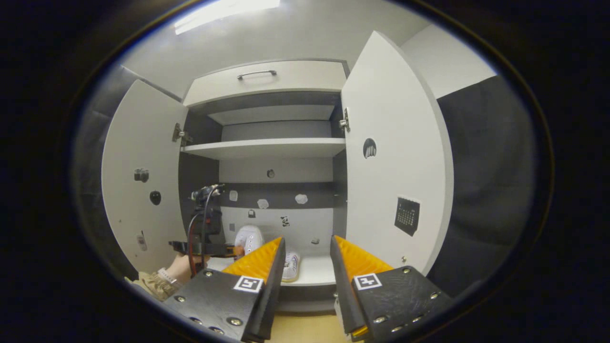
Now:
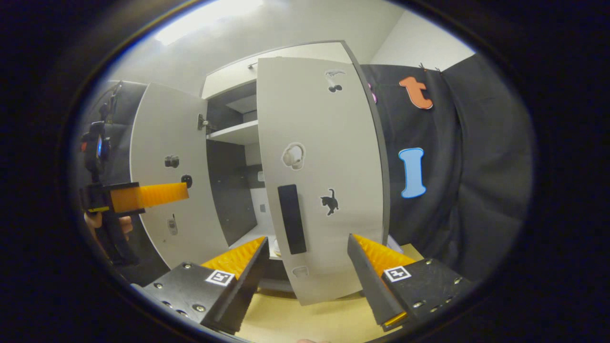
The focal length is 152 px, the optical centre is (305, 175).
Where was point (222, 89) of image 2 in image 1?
[207, 98]
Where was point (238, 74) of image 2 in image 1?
[227, 84]
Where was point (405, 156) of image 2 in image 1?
hidden
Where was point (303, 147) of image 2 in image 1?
moved
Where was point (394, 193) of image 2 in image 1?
hidden
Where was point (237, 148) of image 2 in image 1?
[211, 163]
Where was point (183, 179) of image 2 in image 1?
[151, 195]
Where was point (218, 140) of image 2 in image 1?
[193, 154]
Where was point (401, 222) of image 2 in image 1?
hidden
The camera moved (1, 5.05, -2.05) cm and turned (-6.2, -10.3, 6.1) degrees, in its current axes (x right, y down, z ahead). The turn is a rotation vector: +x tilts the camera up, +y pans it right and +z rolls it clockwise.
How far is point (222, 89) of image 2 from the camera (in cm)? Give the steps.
In image 1: (207, 98)
Lens distortion: too large to triangulate
Depth ≈ 36.3 cm
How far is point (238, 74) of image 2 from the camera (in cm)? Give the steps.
In image 1: (227, 84)
Lens distortion: too large to triangulate
Depth ≈ 35.1 cm
